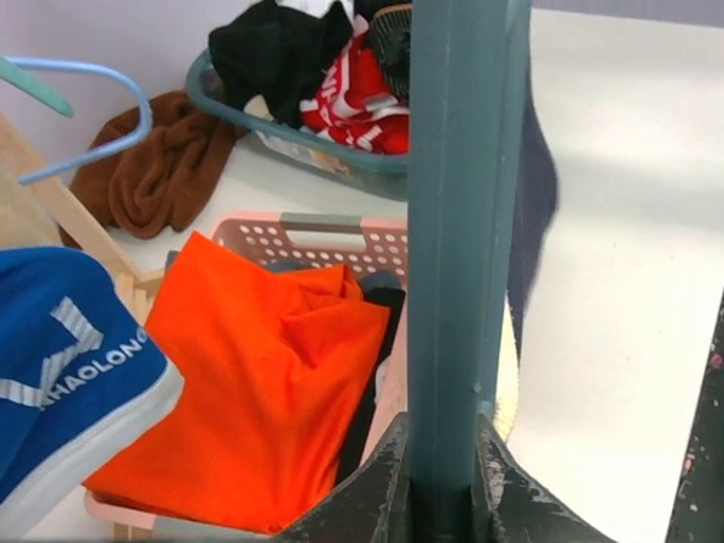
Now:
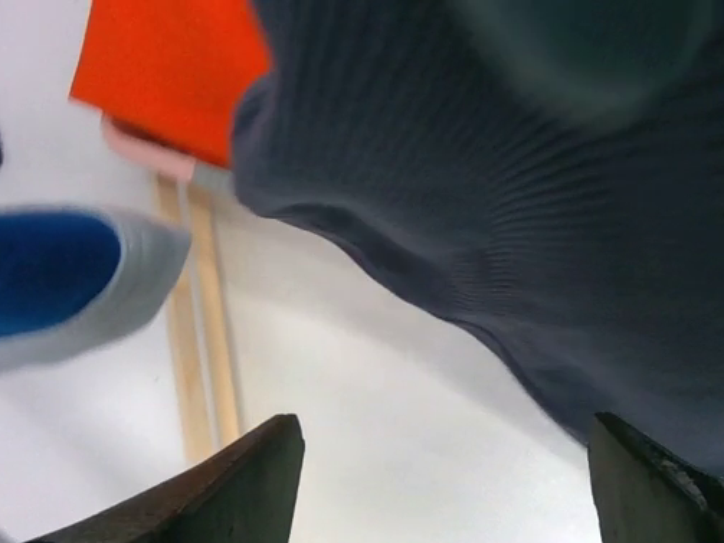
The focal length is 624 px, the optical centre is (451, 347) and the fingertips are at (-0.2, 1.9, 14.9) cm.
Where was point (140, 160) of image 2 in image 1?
[103, 516]
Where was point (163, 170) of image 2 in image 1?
[118, 521]
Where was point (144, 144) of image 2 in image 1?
[111, 507]
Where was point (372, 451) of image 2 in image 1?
out of view
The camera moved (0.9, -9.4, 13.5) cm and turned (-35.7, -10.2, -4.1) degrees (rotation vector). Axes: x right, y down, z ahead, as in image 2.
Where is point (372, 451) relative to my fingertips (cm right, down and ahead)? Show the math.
Match in image 1: out of view, so can't triangulate
Depth ≈ 39.1 cm
Right of the camera = (x - centre x) * depth / focal length = (372 - 451) * 39.1 / 624 = -5.0 cm
Down from the camera = (y - centre y) * depth / focal length = (451 - 347) * 39.1 / 624 = 6.5 cm
Offset = (right, down, depth) - fingertips = (-5.0, 6.5, 39.1) - (-0.2, 1.9, 14.9) = (-4.8, 4.6, 24.2) cm
Between the fingers? no
